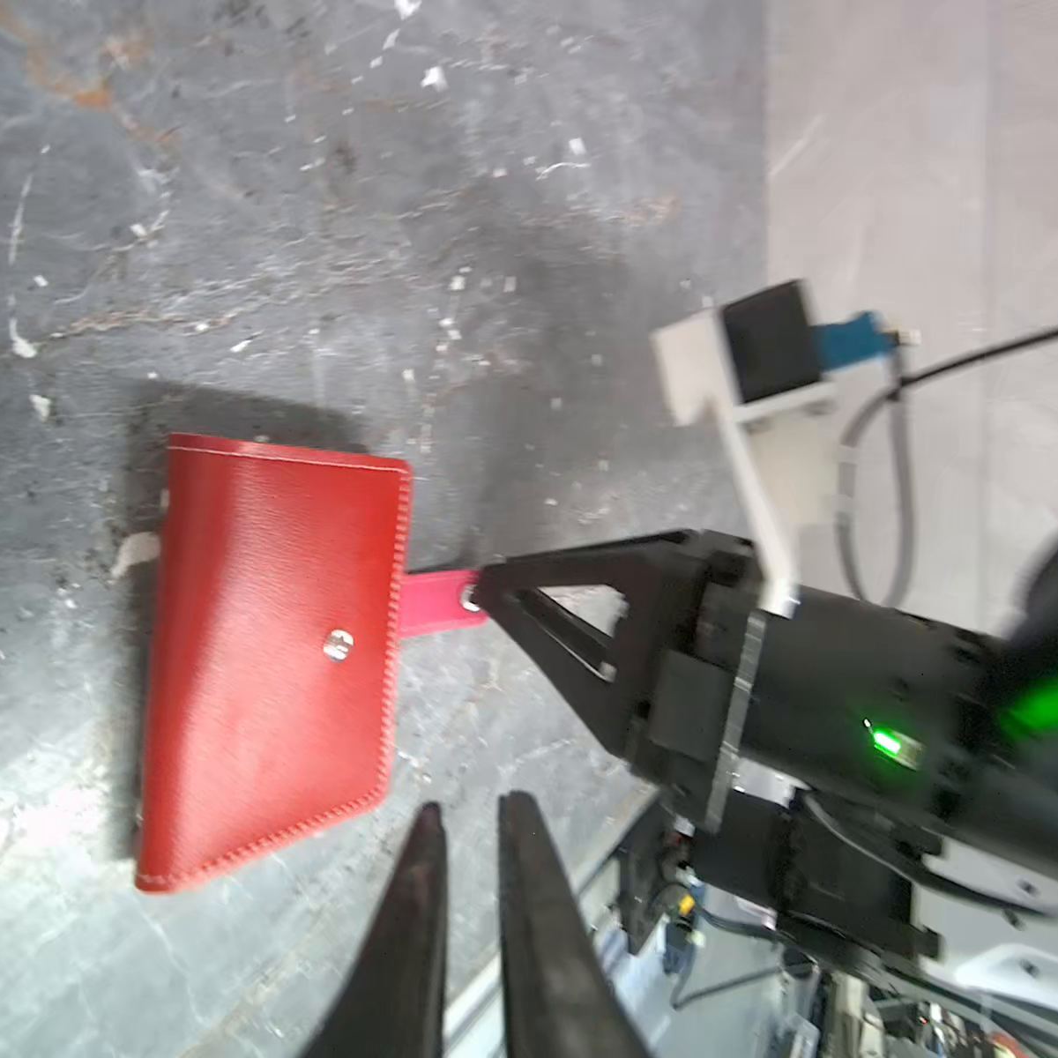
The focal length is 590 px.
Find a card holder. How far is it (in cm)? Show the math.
Location: (273, 659)
Edges: (298, 840), (333, 452)
Size in pixels = √((333 − 298)² + (840 − 452)²) = 390 px
Actual size ≈ 10.6 cm
Distance = focal length × actual size ÷ size in pixels = 590 × 10.6 ÷ 390 = 16.0 cm
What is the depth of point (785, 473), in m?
0.178
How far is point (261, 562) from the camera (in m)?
0.155
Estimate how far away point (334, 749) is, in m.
0.179
